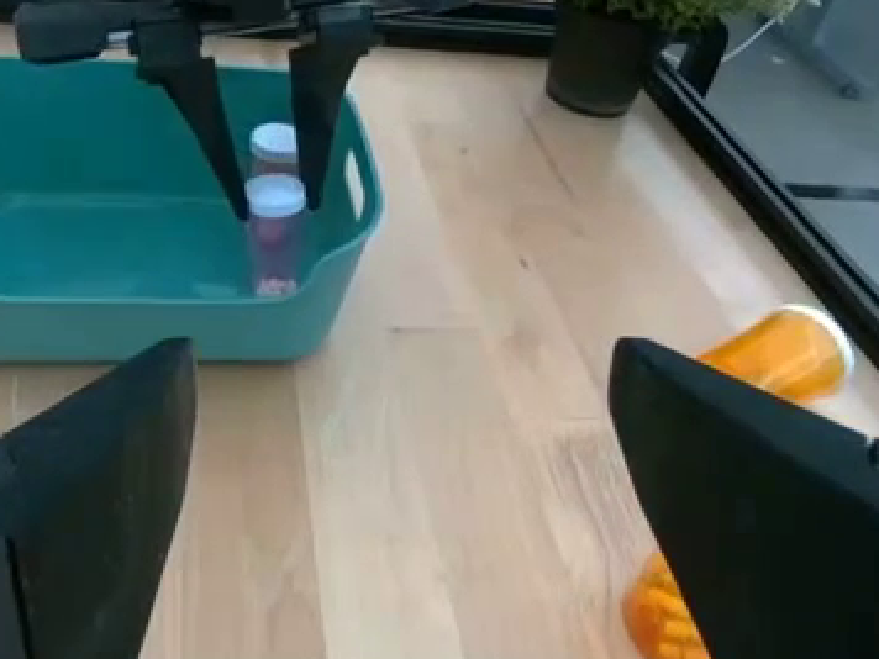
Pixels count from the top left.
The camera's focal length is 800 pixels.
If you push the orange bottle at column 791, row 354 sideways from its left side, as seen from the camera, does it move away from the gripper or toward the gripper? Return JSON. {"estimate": "away from the gripper"}
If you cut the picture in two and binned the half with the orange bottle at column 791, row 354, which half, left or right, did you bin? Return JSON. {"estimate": "right"}
